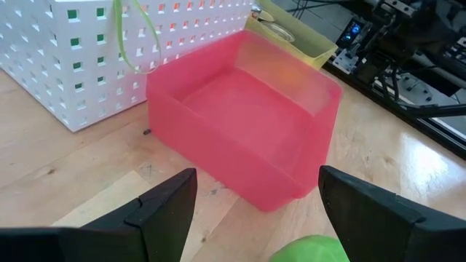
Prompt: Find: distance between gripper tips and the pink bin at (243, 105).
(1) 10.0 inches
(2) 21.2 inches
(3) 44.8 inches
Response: (1)

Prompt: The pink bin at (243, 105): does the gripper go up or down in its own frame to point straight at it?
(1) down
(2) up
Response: (1)

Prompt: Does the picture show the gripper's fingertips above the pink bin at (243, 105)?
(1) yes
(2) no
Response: (2)

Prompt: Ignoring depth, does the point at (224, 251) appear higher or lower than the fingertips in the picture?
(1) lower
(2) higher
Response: (1)

